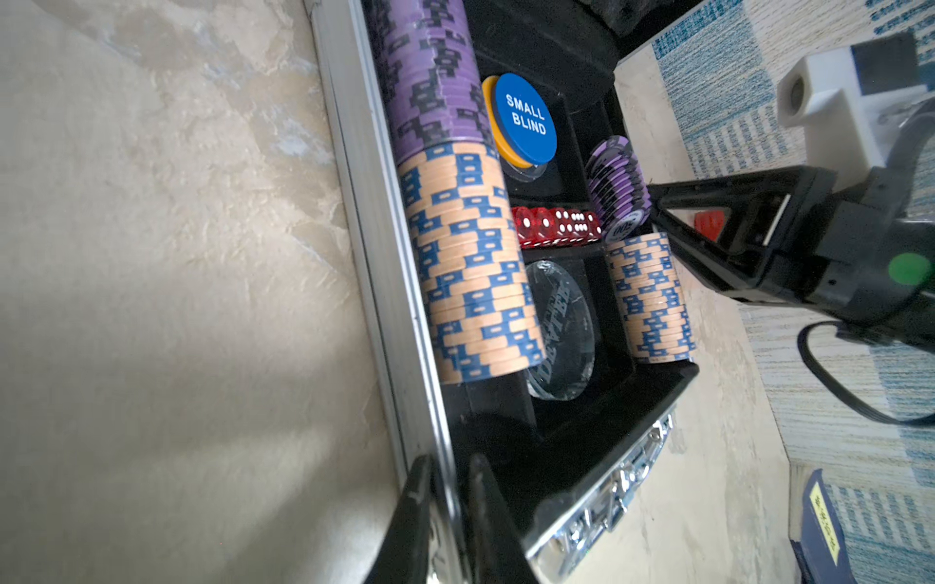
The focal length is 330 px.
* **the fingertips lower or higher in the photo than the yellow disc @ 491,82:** Lower
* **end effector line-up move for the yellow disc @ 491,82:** Right 0.7 inches; up 3.9 inches
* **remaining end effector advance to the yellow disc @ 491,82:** 5.0 inches
